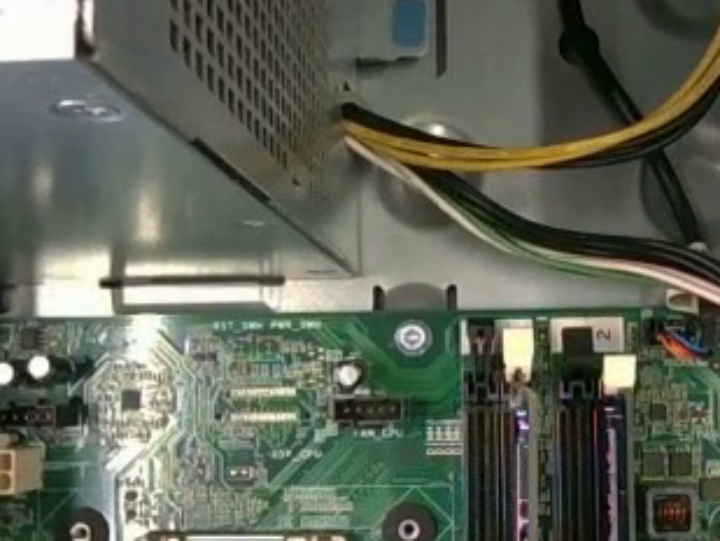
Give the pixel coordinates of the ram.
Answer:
[525,518]

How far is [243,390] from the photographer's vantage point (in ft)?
0.70

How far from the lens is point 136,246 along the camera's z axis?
6.80 inches

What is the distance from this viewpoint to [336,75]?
199 mm

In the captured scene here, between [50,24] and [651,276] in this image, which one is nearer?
[50,24]

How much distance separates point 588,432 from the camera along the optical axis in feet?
0.62

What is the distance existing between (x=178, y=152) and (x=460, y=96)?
0.13 metres

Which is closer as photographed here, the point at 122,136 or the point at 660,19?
the point at 122,136

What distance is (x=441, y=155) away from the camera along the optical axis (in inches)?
7.71

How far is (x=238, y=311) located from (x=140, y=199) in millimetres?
88

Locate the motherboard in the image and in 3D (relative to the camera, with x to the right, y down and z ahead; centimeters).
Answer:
(269,404), at (-2.0, 3.1, 21.3)

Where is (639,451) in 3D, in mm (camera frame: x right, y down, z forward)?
(63, 41, 200)

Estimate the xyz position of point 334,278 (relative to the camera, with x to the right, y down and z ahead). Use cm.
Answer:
(-0.6, 0.2, 22.1)

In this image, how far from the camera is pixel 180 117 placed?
98 millimetres

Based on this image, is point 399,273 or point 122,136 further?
point 399,273

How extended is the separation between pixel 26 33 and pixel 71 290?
15.9 cm

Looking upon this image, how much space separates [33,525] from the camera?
0.22 metres

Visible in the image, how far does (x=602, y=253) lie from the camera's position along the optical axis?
204 millimetres

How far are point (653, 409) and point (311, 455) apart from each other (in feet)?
0.26
